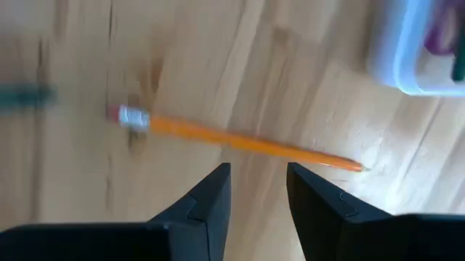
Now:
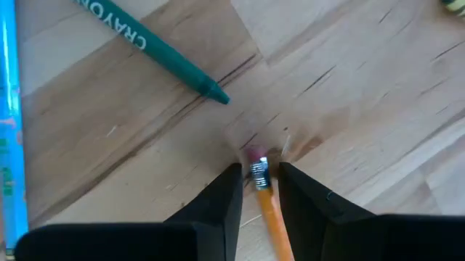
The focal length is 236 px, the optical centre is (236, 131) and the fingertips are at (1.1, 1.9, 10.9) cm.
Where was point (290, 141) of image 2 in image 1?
[138, 83]
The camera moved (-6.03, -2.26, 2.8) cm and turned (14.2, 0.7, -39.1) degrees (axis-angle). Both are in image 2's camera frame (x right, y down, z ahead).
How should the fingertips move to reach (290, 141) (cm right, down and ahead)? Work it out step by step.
Same point in image 1: (138, 83)
Lens distortion: small
Without the rotation = (138, 83) rotated by (-14.2, -0.7, 39.1) degrees = (171, 88)
Disparity in x = 171 - 290 = -119 px
Pixels from centre = 171 - 236 = -65 px
Depth = (focal length × move right - pixels from centre × move ahead) / disparity = (236 × (-6.03) - (-65) × 2.8) / (-119) = (-1423.08 - (-182)) / (-119) = -1241.08 / (-119) = 10.4 cm
Right of the camera = (x - centre x) × depth / focal length = (290 - 236) × 10.4 / 236 = 2.4 cm
Down from the camera = (y - centre y) × depth / focal length = (141 - 131) × 10.4 / 236 = 0.4 cm
Offset = (right, down, depth) - fingertips = (2.4, 0.4, 10.4) - (1.1, 1.9, 10.9) = (1.3, -1.5, -0.5) cm
If I closed now, would that point be between the fingertips? maybe
